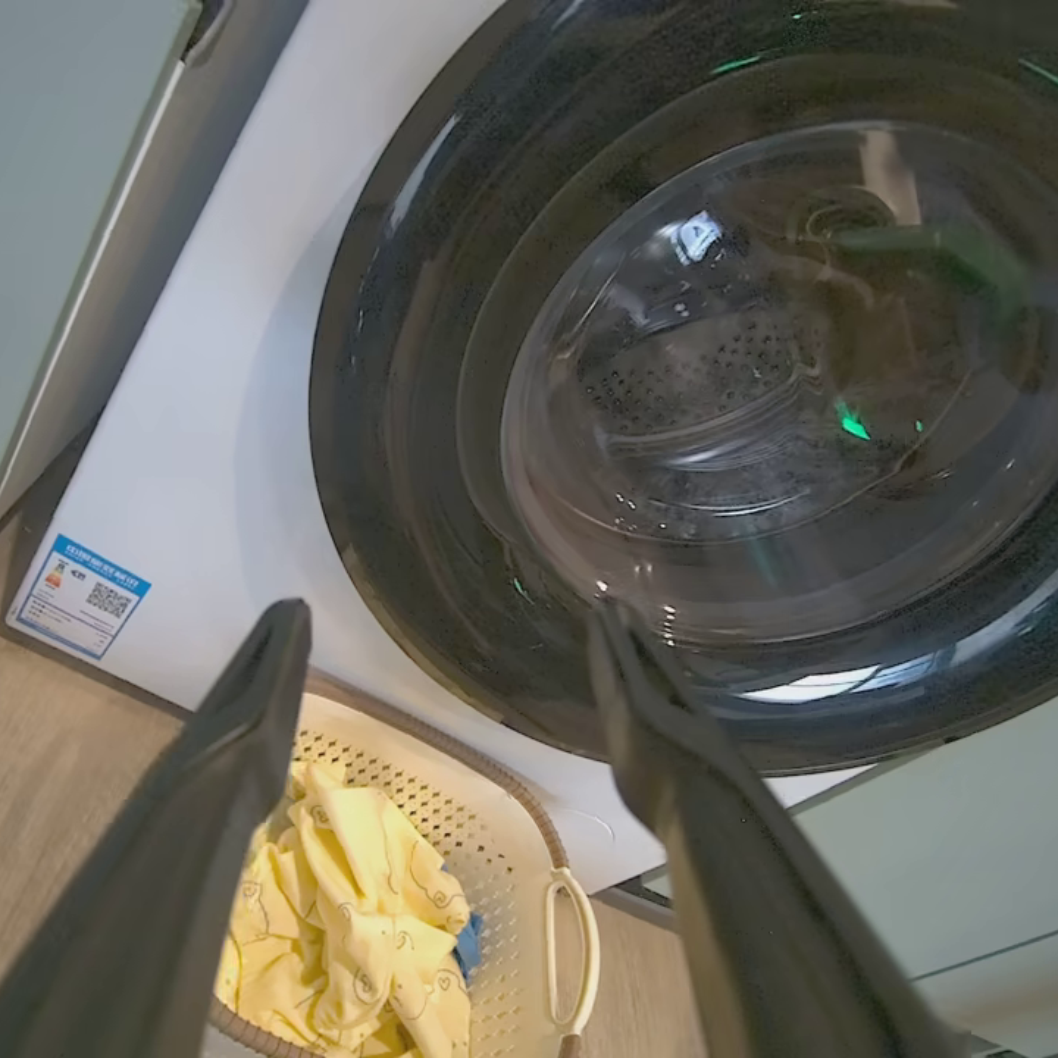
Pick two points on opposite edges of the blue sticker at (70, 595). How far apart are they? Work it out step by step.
True size ≈ 6.6 cm
Edges: (38, 578), (123, 623)
Size in the image = √((123 - 38)² + (623 - 578)²) = 96 px
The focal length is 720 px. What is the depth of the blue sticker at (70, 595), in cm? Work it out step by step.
Distance from the camera = focal length · true size / size in the image = 720 · 6.6 / 96 = 49.5 cm
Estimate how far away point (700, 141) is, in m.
0.301
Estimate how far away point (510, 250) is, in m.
0.322
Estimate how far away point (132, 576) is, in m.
0.487
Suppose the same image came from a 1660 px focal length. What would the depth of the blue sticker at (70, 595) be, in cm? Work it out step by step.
Distance from the camera = focal length · true size / size in the image = 1660 · 6.6 / 96 = 114.1 cm
